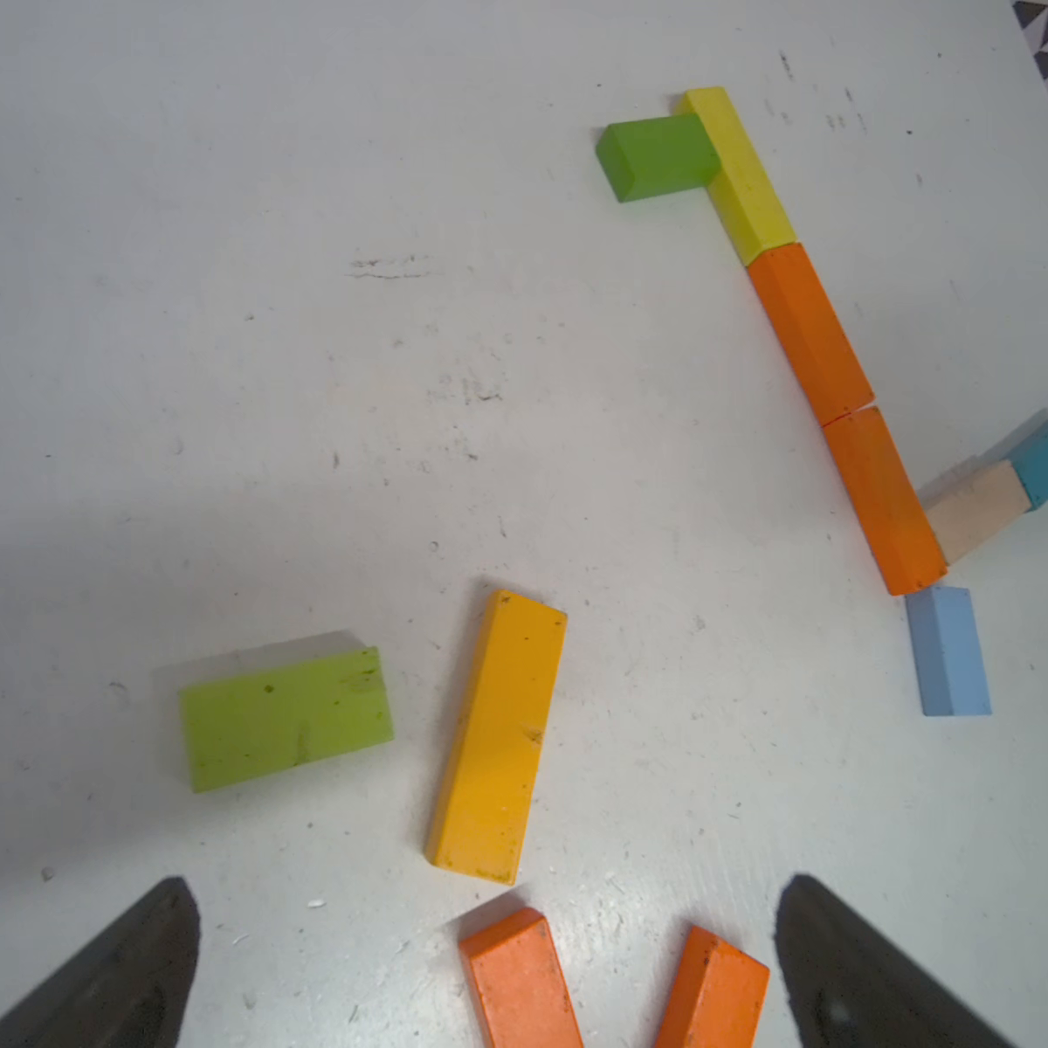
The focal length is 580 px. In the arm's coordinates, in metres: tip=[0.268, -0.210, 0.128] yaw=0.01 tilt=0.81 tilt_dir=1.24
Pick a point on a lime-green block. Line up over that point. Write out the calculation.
Lime-green block: at (658, 155)
Where the gripper would land: (345, 812)
Error right in the image ≈ 0.132 m
Error up in the image ≈ 0.278 m
Image right, in the arm's axes = (cos(yaw), sin(yaw)) = (cos(0.01), sin(0.01)) = (1.000, 0.010)
Image up, in the arm's axes = (-sin(yaw), cos(yaw)) = (-0.010, 1.000)
Move = error right × image right + error up × image up = 0.132 × (1.000, 0.010) + 0.278 × (-0.010, 1.000) = (0.129, 0.279) m
Target = tip + move = (0.268, -0.210) + (0.129, 0.279) = (0.397, 0.069) m
Distance to move = √(0.129² + 0.279²) = 0.307 m
Lined up before the move (within 0.02 m)? 0.307 ≥ 0.02, so no
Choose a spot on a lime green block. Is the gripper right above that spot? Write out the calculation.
Lime green block: at (297, 714)
Where the gripper would land: (345, 812)
Error right in the image ≈ -0.019 m
Error up in the image ≈ 0.028 m
Image right, in the arm's axes = (cos(yaw), sin(yaw)) = (cos(0.01), sin(0.01)) = (1.000, 0.010)
Image up, in the arm's axes = (-sin(yaw), cos(yaw)) = (-0.010, 1.000)
Move = error right × image right + error up × image up = -0.019 × (1.000, 0.010) + 0.028 × (-0.010, 1.000) = (-0.019, 0.028) m
Target = tip + move = (0.268, -0.210) + (-0.019, 0.028) = (0.249, -0.182) m
Distance to move = √((-0.019)² + 0.028²) = 0.034 m
Lined up (within 0.02 m)? 0.034 ≥ 0.02, so no
